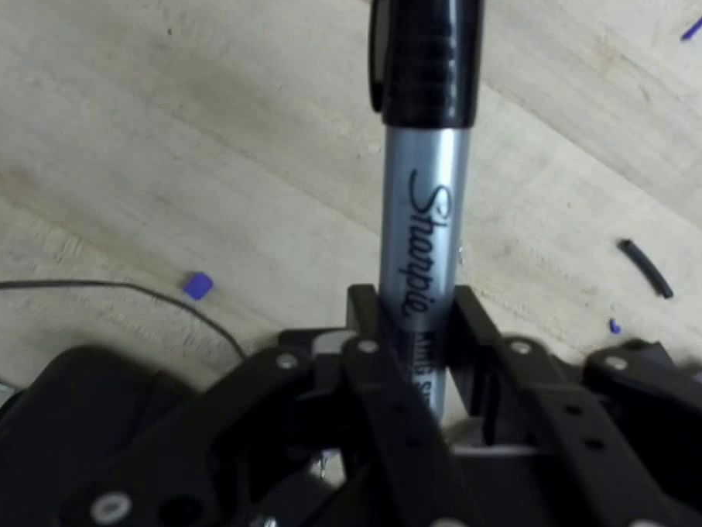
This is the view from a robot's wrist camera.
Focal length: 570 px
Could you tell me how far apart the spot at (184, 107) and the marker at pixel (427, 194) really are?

roughly 180 mm

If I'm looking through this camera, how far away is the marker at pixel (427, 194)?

roughly 143 mm

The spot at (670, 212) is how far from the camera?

roughly 304 mm

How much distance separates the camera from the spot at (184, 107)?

roughly 278 mm

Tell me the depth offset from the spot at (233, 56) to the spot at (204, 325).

roughly 81 mm

